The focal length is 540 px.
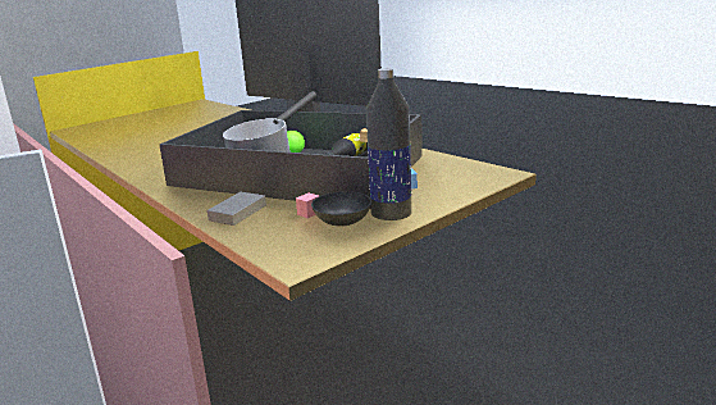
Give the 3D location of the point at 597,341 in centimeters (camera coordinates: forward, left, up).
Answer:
(199.8, -80.3, -46.8)

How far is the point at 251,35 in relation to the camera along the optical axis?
1.847m

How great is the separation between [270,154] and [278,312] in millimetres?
1094

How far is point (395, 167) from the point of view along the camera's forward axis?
1.126 metres

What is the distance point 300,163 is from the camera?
1255 millimetres

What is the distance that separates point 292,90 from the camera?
5.972 feet

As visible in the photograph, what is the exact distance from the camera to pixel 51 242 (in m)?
0.569

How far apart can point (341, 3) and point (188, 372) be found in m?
1.151

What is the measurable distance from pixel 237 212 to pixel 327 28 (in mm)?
742

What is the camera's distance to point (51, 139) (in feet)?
7.207

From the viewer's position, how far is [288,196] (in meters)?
1.303

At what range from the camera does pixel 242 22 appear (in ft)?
6.078

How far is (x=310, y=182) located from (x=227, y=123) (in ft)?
1.776

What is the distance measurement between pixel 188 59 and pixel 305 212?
5.461 feet

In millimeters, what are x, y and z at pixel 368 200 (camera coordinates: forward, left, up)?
(1181, -19, 5)

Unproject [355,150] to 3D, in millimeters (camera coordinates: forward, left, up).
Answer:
(1440, 9, 138)

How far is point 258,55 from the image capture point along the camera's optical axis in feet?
6.111
